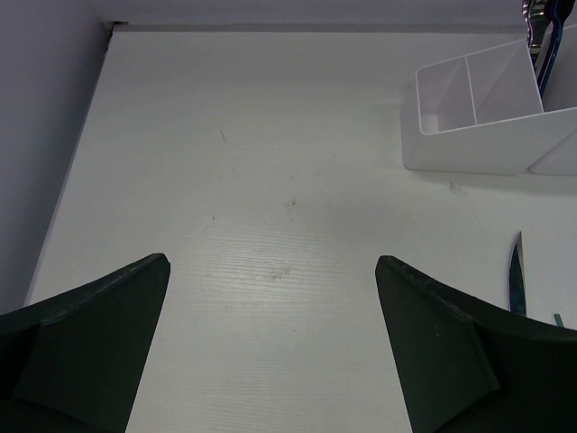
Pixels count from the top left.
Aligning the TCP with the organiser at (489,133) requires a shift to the right.
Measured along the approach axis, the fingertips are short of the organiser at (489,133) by 20.7 centimeters.
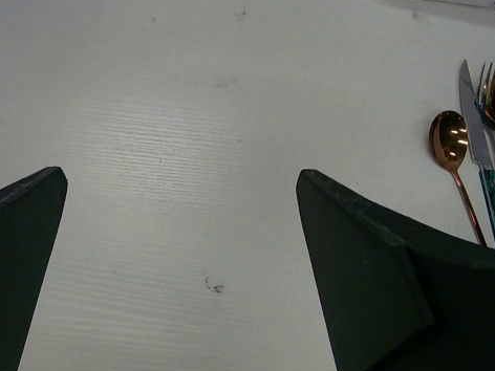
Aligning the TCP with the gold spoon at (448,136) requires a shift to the right.
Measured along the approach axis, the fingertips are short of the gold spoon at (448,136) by 14.6 centimeters.
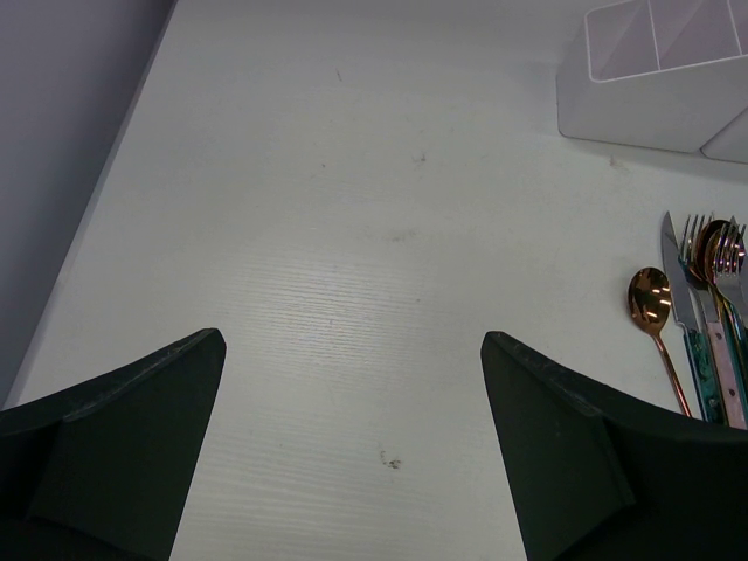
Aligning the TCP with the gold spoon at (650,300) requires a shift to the right.
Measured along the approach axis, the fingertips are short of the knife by 11.9 centimeters.
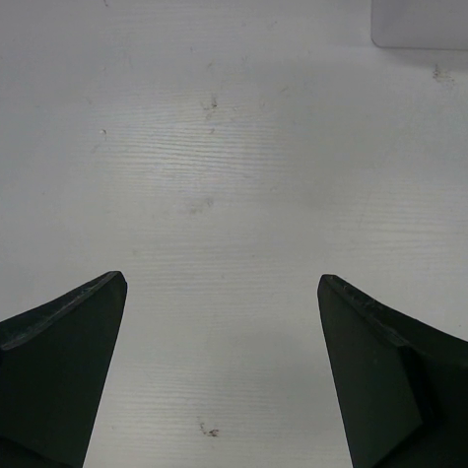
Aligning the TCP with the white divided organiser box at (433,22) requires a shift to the right.
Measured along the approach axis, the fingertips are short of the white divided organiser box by 21.9 centimeters.
